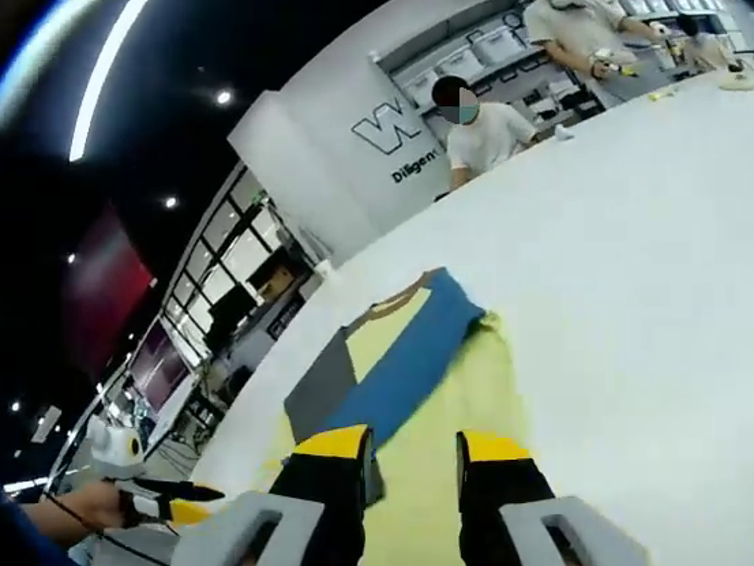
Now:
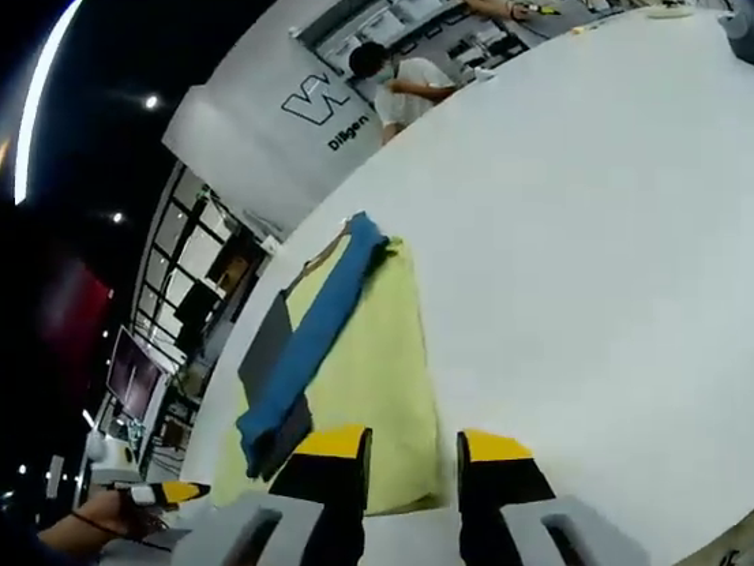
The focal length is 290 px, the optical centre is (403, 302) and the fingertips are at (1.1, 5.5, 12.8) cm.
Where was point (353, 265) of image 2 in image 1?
[439, 329]
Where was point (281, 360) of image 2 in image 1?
[341, 409]
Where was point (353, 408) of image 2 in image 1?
[432, 488]
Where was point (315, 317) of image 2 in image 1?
[387, 373]
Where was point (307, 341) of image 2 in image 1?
[377, 399]
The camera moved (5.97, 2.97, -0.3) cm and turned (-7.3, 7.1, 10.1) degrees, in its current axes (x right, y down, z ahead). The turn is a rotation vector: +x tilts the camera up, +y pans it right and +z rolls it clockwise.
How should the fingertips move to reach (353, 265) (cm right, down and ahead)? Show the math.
Match in image 1: (439, 329)
Lens distortion: small
Corrected for the turn = (439, 329) rotated by (7.3, -7.1, -10.1) degrees = (404, 289)
Parallax in x = 404 − 353 = 51 px
Pixels from centre = 404 − 403 = 1 px
Depth = (focal length × move right − pixels from centre × move ahead) ÷ parallax = (290 × 5.97 − 1 × (-0.3)) ÷ 51 = (1731.3 − (-0.3)) ÷ 51 = 1731.6 ÷ 51 = 34.0 cm
Right of the camera ≈ -6.0 cm
Down from the camera ≈ -4.4 cm
Offset = (right, down, depth) − fingertips = (-6.0, -4.4, 34.0) − (1.1, 5.5, 12.8) = (-7.1, -9.9, 21.2) cm
Would closing now pinch that exact spot? no
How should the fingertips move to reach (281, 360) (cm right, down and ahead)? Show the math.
Match in image 1: (341, 409)
Lens distortion: too large to triangulate
Estimated depth ≈ 33.7 cm
Right of the camera ≈ -15.4 cm
Down from the camera ≈ 7.4 cm
Offset = (right, down, depth) − fingertips = (-15.4, 7.4, 33.7) − (1.1, 5.5, 12.8) = (-16.5, 1.9, 20.9) cm
Would closing now pinch that exact spot? no
